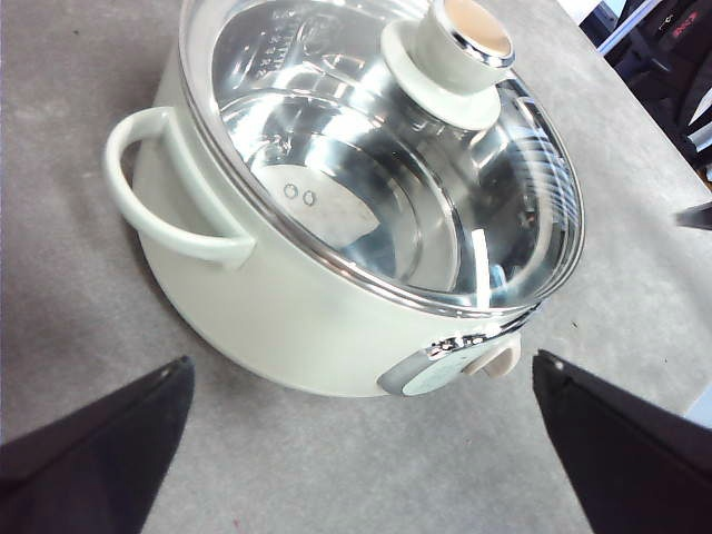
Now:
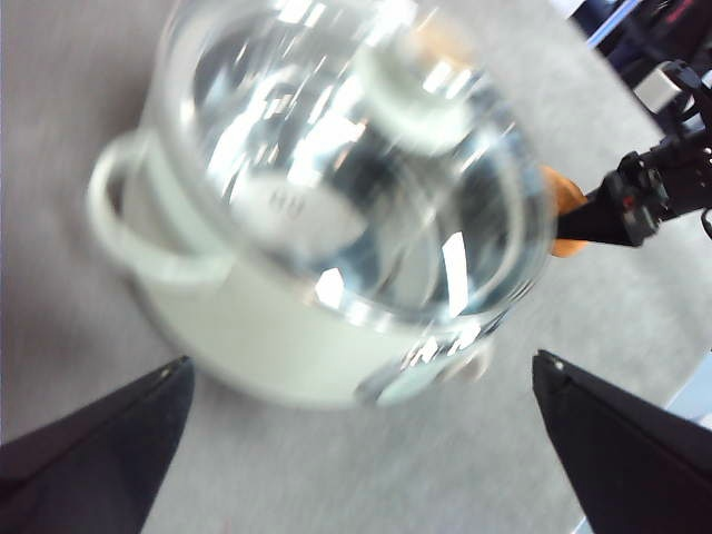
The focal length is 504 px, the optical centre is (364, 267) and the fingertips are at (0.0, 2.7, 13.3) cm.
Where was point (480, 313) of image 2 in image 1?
[511, 305]
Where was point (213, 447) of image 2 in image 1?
[224, 437]
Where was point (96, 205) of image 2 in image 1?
[113, 168]
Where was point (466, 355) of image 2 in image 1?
[499, 346]
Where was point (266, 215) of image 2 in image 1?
[283, 199]
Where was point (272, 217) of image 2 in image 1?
[288, 203]
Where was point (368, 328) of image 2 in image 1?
[398, 312]
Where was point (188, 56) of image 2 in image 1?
[210, 28]
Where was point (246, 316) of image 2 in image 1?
[267, 298]
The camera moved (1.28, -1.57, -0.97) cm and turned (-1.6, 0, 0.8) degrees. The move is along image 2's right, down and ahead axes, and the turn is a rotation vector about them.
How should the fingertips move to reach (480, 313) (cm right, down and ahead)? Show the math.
Same point in image 1: (511, 305)
Lens distortion: small
With the camera's turn undone = (511, 305) rotated by (1.6, 0, -0.8) degrees = (511, 289)
Disparity in x = 511 - 480 = 31 px
Pixels from centre = 511 - 364 = 147 px
Depth = (focal length · move right - pixels from centre · move ahead) / disparity = (504 · 1.28 - 147 · (-0.97)) / 31 = (645.12 - (-142.59)) / 31 = 787.71 / 31 = 25.4 cm
Right of the camera = (x - centre x) · depth / focal length = (480 - 364) · 25.4 / 504 = 5.8 cm
Down from the camera = (y - centre y) · depth / focal length = (313 - 267) · 25.4 / 504 = 2.3 cm
From the fingertips = (right, down, depth) - fingertips = (5.8, 2.3, 25.4) - (0.0, 2.7, 13.3) = (5.8, -0.4, 12.1) cm
Would closing now pinch that exact spot? no
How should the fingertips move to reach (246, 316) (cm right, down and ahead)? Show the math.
Same point in image 1: (267, 298)
Lens distortion: small
With the camera's turn undone = (267, 298) rotated by (1.6, 0, -0.8) degrees = (267, 285)
Disparity in y = 285 - 316 = -31 px
Pixels from centre = 285 - 267 = 18 px
Depth = (focal length · move down - pixels from centre · move ahead) / disparity = (504 · (-1.57) - 18 · (-0.97)) / (-31) = (-791.28 - (-17.46)) / (-31) = -773.82 / (-31) = 25.0 cm
Right of the camera = (x - centre x) · depth / focal length = (246 - 364) · 25.0 / 504 = -5.9 cm
Down from the camera = (y - centre y) · depth / focal length = (316 - 267) · 25.0 / 504 = 2.4 cm
From the fingertips = (right, down, depth) - fingertips = (-5.9, 2.4, 25.0) - (0.0, 2.7, 13.3) = (-5.9, -0.3, 11.7) cm
Would closing now pinch that exact spot? no
